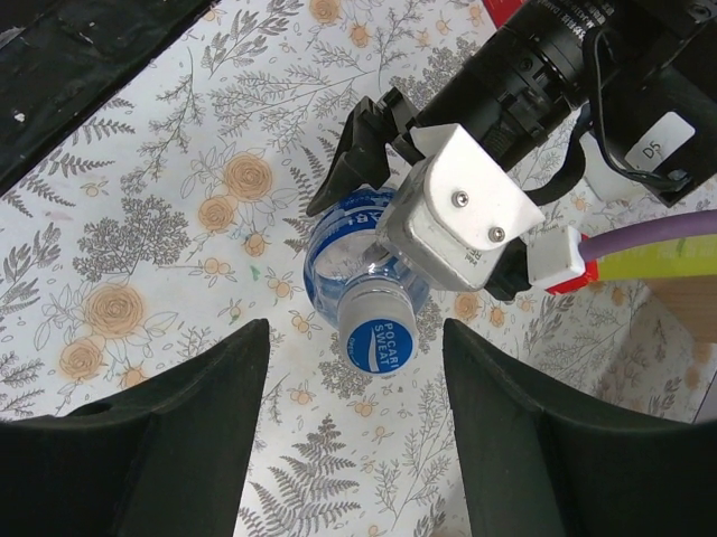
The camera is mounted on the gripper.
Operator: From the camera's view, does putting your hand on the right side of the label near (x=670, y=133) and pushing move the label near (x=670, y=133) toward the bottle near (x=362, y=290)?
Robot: yes
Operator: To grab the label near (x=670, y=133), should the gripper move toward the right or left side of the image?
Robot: right
